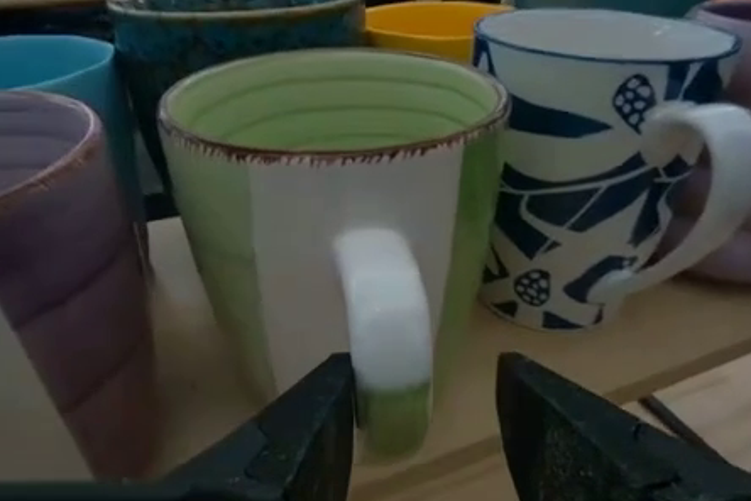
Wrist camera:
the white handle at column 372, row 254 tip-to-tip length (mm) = 47
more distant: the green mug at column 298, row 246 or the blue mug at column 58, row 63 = blue mug
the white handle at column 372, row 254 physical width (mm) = 15
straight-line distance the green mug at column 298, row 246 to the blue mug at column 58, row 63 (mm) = 171
